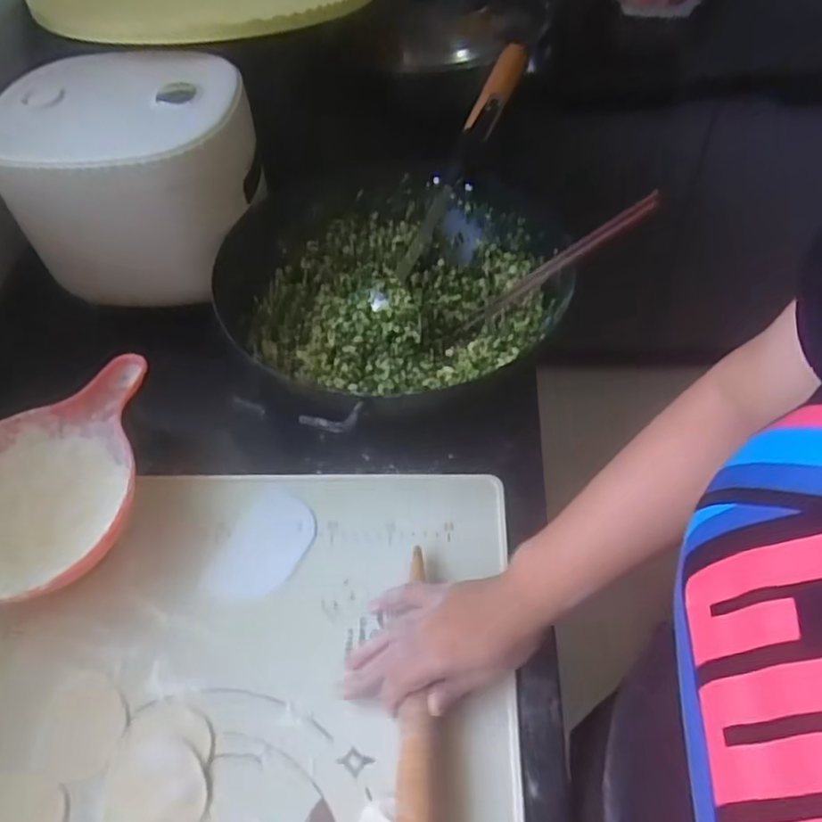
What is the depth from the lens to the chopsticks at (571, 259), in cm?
61.7
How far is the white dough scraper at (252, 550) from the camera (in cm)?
56.2
